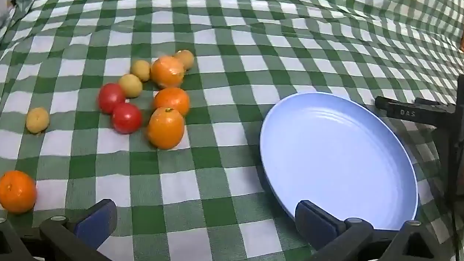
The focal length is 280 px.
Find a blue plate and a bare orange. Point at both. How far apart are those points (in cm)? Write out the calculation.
Blue plate: at (327, 151), depth ≈ 29.3 cm
Bare orange: at (167, 71), depth ≈ 30.9 cm
Difference across the image ≈ 20.4 cm
Depth difference = 30.9 - 29.3 = 1.6 cm
Straight-line distance = sqrt(difference across the image^2 + depth difference^2) = sqrt(20.4^2 + 1.6^2) = 20.5 cm
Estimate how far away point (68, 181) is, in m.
0.229
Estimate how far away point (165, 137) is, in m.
0.254
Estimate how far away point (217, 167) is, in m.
0.264
